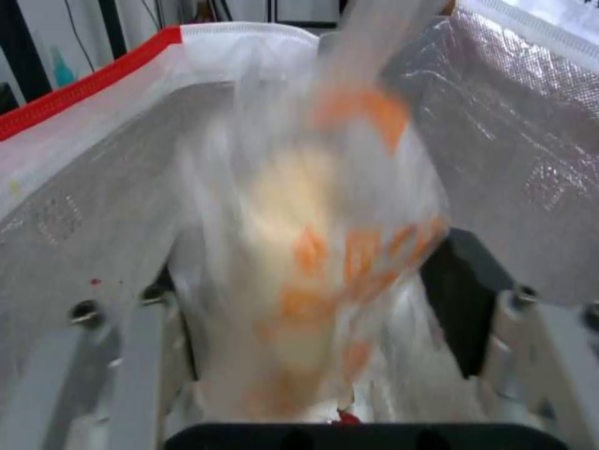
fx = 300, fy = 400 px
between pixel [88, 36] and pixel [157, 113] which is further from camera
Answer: pixel [88, 36]
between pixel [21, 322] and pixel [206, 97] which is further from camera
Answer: pixel [206, 97]
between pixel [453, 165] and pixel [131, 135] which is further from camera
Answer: pixel [453, 165]
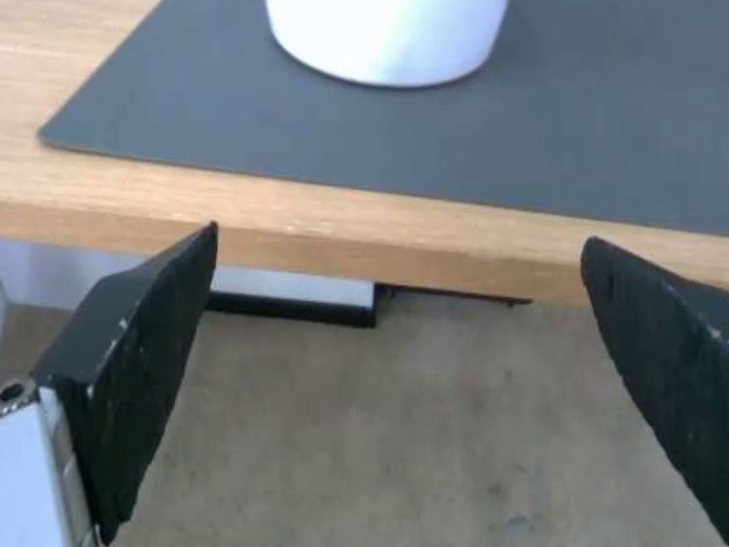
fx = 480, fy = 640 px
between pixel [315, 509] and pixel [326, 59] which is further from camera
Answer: pixel [315, 509]
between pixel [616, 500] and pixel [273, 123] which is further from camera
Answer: pixel [616, 500]
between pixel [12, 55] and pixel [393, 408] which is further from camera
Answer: pixel [393, 408]
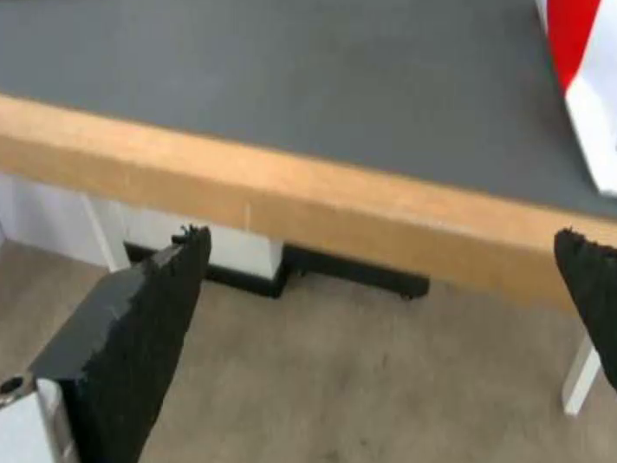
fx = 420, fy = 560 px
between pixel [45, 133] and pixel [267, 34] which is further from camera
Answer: pixel [267, 34]
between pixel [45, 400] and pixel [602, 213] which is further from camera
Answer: pixel [602, 213]
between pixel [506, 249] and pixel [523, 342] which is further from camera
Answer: pixel [523, 342]
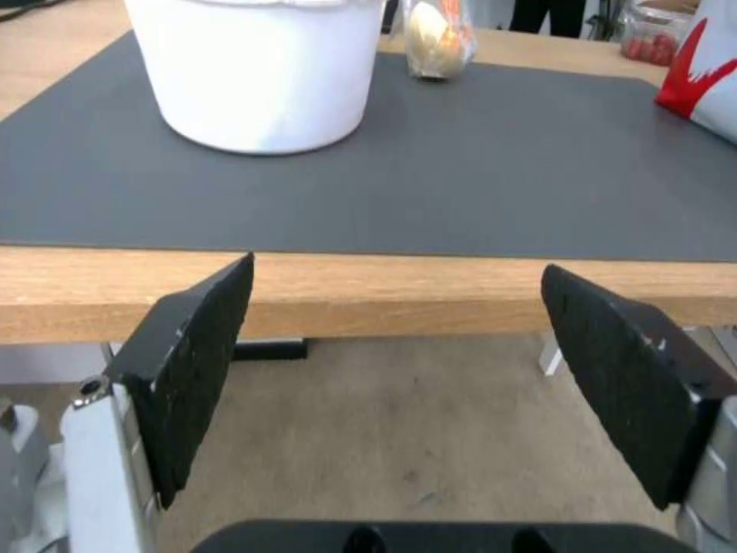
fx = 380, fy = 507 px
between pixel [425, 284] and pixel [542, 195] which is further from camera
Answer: pixel [542, 195]
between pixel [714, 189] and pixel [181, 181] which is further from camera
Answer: pixel [714, 189]
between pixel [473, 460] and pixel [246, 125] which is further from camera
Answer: pixel [473, 460]
